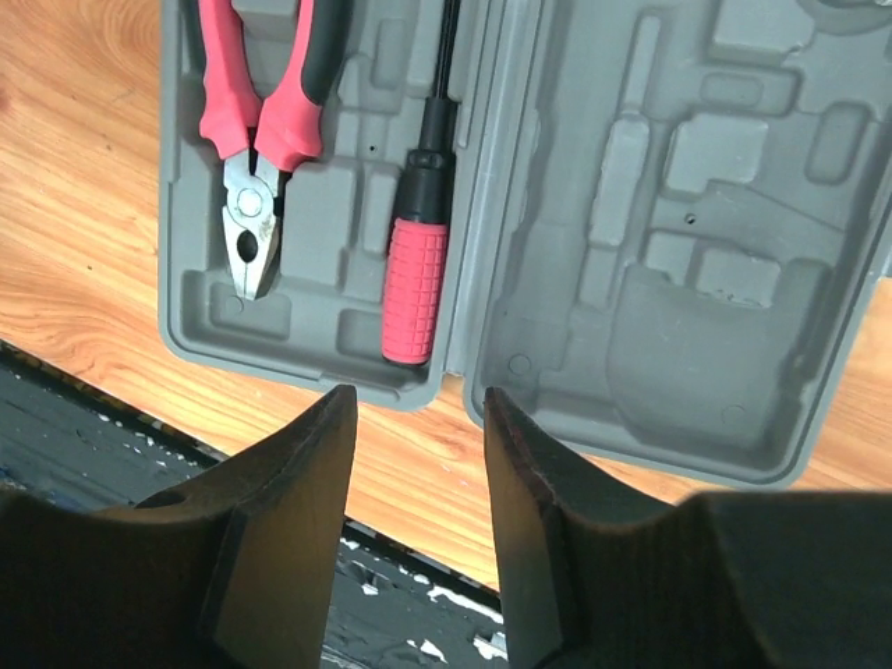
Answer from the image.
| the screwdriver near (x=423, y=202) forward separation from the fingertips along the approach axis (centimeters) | 7.5 |
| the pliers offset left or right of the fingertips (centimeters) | 6.2 left |
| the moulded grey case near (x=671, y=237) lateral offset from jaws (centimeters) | 8.4 right |
